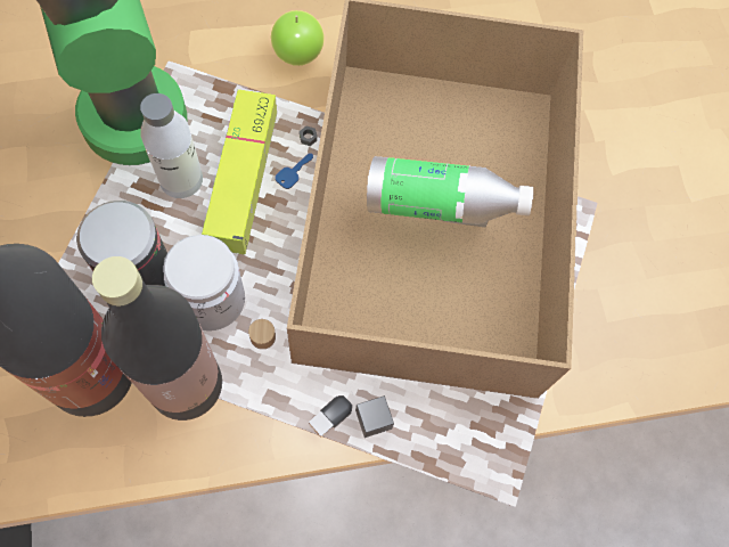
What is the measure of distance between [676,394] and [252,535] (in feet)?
2.62

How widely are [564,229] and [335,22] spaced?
0.41m

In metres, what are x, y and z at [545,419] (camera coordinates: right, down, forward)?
(0.187, 0.152, 0.829)

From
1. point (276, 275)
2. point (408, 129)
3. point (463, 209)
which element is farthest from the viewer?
point (408, 129)

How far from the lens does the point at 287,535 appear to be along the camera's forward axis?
4.476ft

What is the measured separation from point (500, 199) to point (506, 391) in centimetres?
19.7

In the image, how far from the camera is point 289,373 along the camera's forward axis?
83.2cm

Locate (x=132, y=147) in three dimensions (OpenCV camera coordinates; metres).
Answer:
(-0.255, -0.139, 0.881)

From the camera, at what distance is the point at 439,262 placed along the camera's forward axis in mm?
883

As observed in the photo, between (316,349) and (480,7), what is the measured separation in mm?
520

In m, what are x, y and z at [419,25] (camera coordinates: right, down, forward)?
(0.061, -0.274, 0.887)

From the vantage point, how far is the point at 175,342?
629 mm

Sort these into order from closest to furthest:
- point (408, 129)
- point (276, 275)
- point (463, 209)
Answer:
point (463, 209), point (276, 275), point (408, 129)

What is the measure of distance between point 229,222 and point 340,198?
132 millimetres

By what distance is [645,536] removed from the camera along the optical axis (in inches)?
54.82

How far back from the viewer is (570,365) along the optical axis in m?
0.72

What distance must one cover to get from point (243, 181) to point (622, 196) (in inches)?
17.19

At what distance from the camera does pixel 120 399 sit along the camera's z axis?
808 millimetres

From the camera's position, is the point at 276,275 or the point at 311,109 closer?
the point at 276,275

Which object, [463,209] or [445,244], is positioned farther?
[445,244]

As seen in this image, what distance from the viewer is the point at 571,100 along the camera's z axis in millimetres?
856

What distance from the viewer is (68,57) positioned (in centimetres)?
72.9
